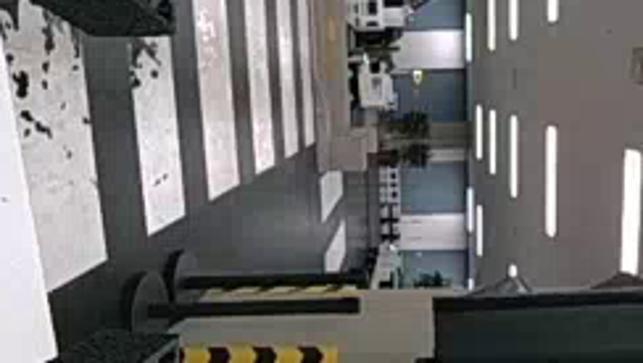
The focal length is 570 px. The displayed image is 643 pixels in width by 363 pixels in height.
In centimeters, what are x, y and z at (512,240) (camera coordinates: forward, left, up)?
(873.0, -301.6, -93.7)

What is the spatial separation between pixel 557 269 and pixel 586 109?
2004 mm

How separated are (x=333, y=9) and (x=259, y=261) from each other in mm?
3917

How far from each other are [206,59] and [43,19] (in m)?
1.38

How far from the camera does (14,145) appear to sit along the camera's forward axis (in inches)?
22.63

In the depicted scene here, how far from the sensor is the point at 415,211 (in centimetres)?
1170.3

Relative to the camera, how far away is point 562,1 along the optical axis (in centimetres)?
559.5

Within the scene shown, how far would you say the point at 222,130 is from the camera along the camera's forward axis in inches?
135.59

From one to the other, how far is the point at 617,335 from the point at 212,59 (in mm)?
2577

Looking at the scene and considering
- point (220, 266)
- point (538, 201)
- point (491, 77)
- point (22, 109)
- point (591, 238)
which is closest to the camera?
point (22, 109)

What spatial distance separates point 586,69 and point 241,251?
3397mm

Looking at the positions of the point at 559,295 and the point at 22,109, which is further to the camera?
the point at 22,109

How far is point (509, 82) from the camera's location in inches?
345.62

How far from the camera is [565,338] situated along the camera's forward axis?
57.53 inches

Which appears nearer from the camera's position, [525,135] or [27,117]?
[27,117]

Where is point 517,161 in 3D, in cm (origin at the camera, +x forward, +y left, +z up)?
(821.8, -291.9, 29.3)

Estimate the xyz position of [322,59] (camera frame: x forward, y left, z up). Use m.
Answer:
(6.780, -0.036, 1.442)

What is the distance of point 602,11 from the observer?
440.6cm

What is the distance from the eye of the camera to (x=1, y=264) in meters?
0.56

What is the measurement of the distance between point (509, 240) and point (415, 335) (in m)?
7.05

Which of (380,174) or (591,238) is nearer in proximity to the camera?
(591,238)

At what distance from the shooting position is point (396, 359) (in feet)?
7.32

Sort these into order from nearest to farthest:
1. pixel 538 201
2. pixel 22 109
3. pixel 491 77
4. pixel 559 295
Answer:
pixel 559 295 → pixel 22 109 → pixel 538 201 → pixel 491 77
